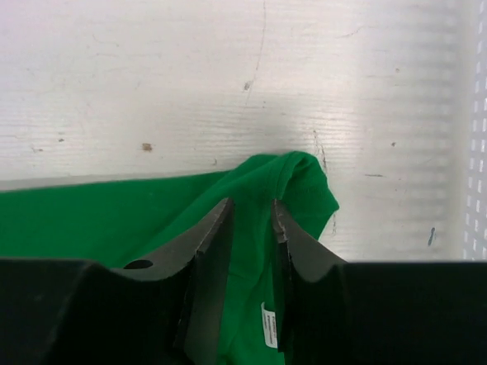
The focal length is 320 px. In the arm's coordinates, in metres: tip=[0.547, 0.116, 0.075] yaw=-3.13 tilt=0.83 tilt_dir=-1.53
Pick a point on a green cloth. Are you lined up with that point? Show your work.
Green cloth: at (109, 222)
Spot straight below the gripper: (255, 197)
Gap right in the image ≈ -0.094 m
Gap up in the image ≈ -0.020 m
Image right, in the arm's axes = (cos(yaw), sin(yaw)) = (cos(-3.13), sin(-3.13)) = (-1.000, -0.012)
Image up, in the arm's axes = (-sin(yaw), cos(yaw)) = (0.012, -1.000)
Move = gap right * image right + gap up * image up = -0.094 * (-1.000, -0.012) + (-0.020) * (0.012, -1.000) = (0.094, 0.021) m
Target = tip + move = (0.547, 0.116) + (0.094, 0.021) = (0.641, 0.137) m
Distance to move = sqrt(0.094^2 + 0.021^2) = 0.096 m
Lined up (within 0.02 m)? 0.096 >= 0.02, so no
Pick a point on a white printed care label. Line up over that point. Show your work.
White printed care label: at (268, 315)
Spot straight below the gripper: (255, 197)
Gap right in the image ≈ 0.008 m
Gap up in the image ≈ -0.078 m
Image right, in the arm's axes = (cos(yaw), sin(yaw)) = (cos(-3.13), sin(-3.13)) = (-1.000, -0.012)
Image up, in the arm's axes = (-sin(yaw), cos(yaw)) = (0.012, -1.000)
Move = gap right * image right + gap up * image up = 0.008 * (-1.000, -0.012) + (-0.078) * (0.012, -1.000) = (-0.009, 0.078) m
Target = tip + move = (0.547, 0.116) + (-0.009, 0.078) = (0.538, 0.194) m
Distance to move = sqrt((-0.009)^2 + 0.078^2) = 0.079 m
Lined up already (within 0.02 m)? 0.079 >= 0.02, so no
